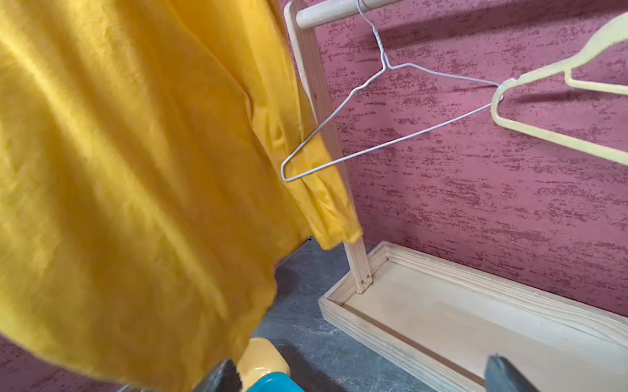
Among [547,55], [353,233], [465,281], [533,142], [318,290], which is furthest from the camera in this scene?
[318,290]

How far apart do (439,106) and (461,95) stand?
49mm

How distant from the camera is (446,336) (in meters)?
0.577

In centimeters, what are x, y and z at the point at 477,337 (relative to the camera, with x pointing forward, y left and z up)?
(55.2, -30.3, -24.4)

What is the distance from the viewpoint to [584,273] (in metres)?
0.517

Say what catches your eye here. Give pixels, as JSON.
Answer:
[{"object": "wire hanger", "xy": [381, 115]}]

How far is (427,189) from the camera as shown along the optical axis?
697 mm

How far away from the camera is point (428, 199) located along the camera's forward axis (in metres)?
0.709

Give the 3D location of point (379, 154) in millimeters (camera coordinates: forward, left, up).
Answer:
(761, -163, 94)

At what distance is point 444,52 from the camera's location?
542 mm

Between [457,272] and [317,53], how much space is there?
1.658 ft

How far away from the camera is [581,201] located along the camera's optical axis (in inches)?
18.73

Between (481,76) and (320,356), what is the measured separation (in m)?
0.573

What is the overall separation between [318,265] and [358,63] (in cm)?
50.9

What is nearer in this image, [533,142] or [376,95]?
[533,142]

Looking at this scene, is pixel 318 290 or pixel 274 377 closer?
pixel 274 377

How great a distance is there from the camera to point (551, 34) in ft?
1.368

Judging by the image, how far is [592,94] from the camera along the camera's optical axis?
0.411m
